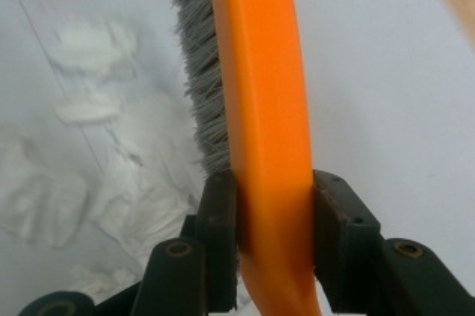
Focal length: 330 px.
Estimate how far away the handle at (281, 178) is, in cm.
9.4
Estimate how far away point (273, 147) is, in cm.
8.9
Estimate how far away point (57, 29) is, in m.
0.217
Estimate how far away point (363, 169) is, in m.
0.230
